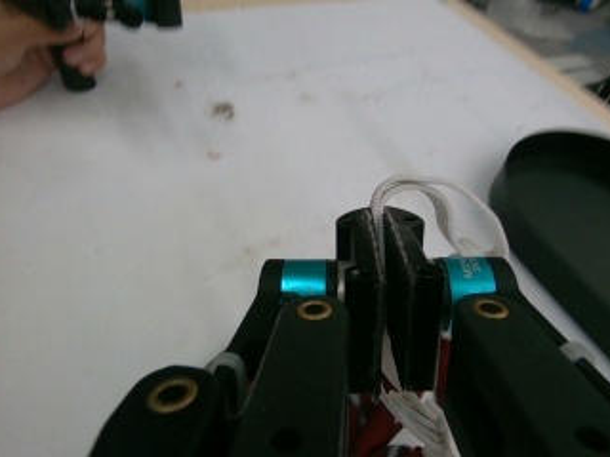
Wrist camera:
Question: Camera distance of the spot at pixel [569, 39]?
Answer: 202.5 cm

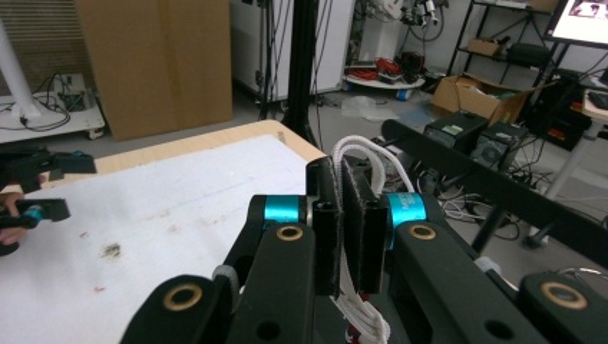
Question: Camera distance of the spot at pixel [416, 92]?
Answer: 308.6 cm

